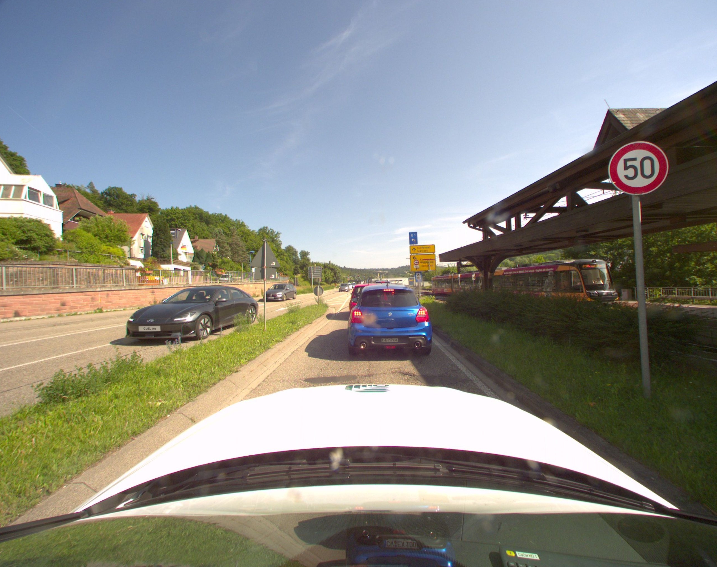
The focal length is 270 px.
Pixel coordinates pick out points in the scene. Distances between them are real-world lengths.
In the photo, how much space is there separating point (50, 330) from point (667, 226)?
1881cm

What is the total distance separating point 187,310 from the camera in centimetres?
770

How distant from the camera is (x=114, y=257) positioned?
24.7 metres

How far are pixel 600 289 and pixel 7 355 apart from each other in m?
25.6

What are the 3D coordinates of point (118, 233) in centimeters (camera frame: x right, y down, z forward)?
(-2380, -487, 2725)

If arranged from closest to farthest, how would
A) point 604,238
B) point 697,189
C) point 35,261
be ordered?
point 697,189 < point 604,238 < point 35,261

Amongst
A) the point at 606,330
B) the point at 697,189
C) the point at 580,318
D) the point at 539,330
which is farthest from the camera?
the point at 539,330

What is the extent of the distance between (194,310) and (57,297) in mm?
10717

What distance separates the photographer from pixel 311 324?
914 cm

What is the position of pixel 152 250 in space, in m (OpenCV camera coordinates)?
(-39.04, -6.18, 51.87)

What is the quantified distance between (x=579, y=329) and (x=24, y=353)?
12145 mm

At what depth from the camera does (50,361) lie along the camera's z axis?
568cm

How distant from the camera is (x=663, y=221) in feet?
18.9

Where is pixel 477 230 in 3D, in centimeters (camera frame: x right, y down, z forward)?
(569, -250, 1271)

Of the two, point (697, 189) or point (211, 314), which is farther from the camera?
point (211, 314)

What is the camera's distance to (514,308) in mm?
6924

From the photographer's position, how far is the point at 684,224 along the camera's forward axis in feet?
20.4

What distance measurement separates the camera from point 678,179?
3715 millimetres

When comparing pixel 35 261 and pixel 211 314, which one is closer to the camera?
pixel 211 314

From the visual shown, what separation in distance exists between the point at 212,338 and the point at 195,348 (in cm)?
207

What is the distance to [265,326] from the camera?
8.41 meters

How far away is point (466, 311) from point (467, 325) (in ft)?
9.48

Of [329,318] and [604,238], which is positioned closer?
[604,238]
